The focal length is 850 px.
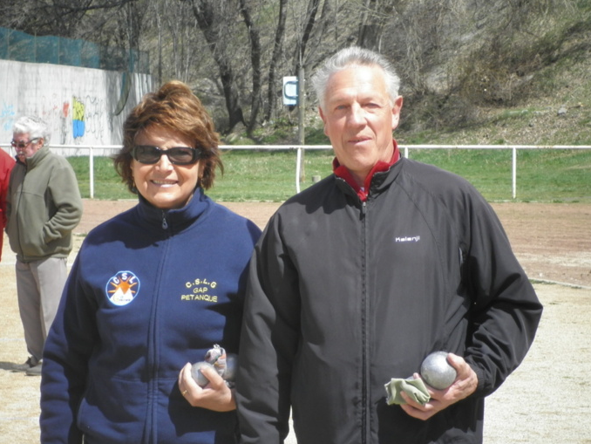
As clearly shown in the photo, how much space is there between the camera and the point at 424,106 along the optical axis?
34063mm

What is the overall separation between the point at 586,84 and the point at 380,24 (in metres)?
7.95

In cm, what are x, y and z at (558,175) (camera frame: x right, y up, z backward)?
(723, 127, -2349)

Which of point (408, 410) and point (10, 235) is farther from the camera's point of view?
point (10, 235)

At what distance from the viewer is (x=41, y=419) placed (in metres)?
2.75

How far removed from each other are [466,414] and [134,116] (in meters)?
1.40

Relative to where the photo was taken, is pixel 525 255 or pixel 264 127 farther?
pixel 264 127

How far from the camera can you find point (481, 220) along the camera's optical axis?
8.09 feet

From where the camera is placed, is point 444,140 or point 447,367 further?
point 444,140

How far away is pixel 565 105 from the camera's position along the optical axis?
30755 mm

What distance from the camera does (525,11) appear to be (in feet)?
112

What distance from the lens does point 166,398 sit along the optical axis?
8.45 ft

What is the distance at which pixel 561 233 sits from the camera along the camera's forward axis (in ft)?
48.1

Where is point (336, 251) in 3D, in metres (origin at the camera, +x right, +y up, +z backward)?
(0.12, -0.09, -2.46)

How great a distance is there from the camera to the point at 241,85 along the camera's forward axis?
40.0 m

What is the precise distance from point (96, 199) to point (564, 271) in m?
12.2

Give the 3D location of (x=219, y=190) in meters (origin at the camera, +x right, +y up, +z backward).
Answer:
(-1.95, 0.80, -21.77)

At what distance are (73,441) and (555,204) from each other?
57.3ft

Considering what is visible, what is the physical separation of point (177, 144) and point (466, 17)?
35133mm

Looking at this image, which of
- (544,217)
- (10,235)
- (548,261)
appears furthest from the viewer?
(544,217)

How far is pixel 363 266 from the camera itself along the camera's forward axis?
2455 millimetres

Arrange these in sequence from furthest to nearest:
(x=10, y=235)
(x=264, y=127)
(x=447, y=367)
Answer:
(x=264, y=127) → (x=10, y=235) → (x=447, y=367)

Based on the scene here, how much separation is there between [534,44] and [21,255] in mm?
31145
